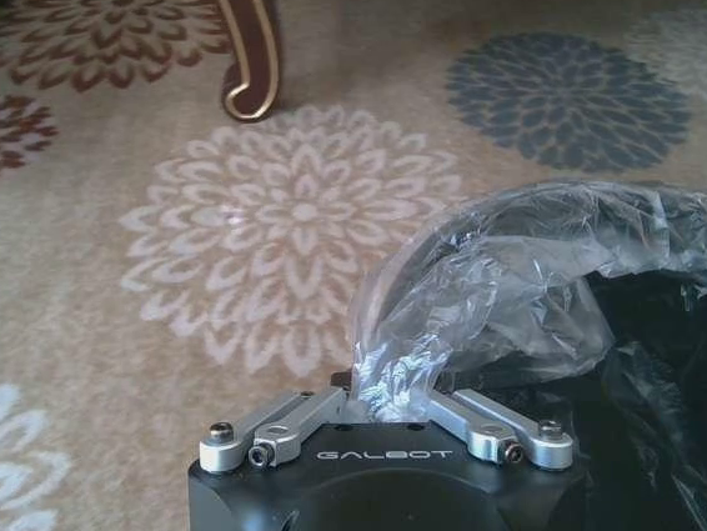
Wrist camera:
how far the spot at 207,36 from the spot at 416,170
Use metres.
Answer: Straight line: 0.492 m.
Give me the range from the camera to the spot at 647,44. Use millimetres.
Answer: Depth: 889 mm.
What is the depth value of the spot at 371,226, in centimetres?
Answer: It's about 61.6 cm away.
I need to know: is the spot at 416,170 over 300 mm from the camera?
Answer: yes
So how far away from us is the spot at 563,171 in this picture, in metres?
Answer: Somewhere near 0.686 m.
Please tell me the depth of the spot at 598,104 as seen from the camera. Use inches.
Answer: I'd estimate 30.7 in.
